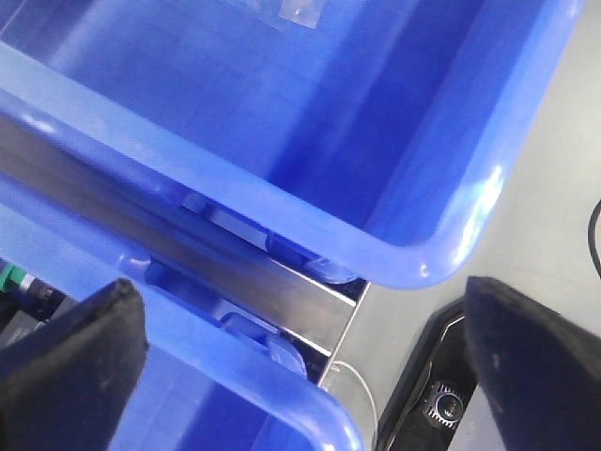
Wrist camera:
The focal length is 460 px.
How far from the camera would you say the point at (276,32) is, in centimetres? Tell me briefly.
The point at (276,32) lies at roughly 35.8 centimetres from the camera.
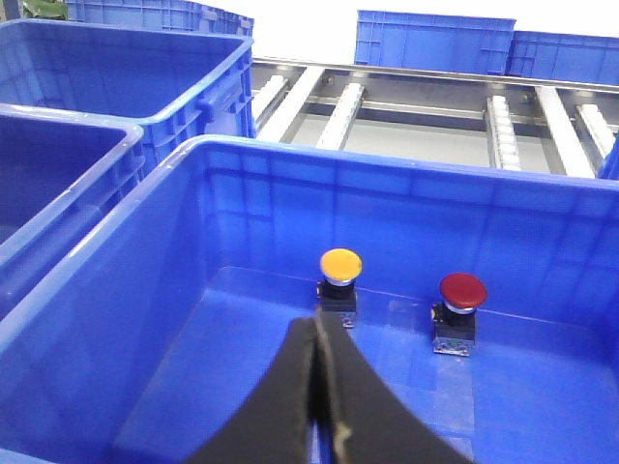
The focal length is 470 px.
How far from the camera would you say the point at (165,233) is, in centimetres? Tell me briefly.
The point at (165,233) lies at roughly 39.7 centimetres from the camera.
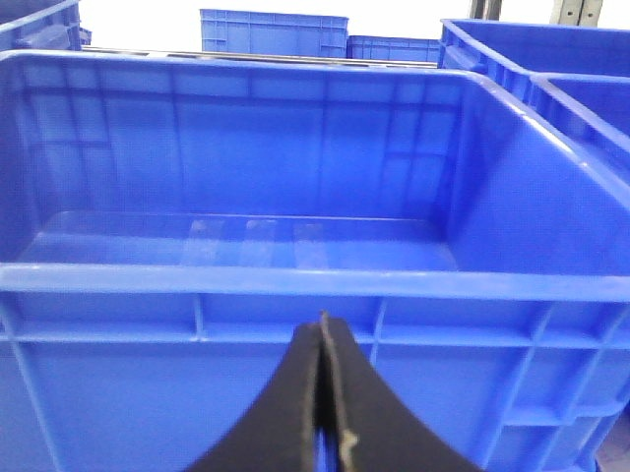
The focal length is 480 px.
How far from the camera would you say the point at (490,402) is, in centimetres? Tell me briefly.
The point at (490,402) lies at roughly 21.0 centimetres from the camera.
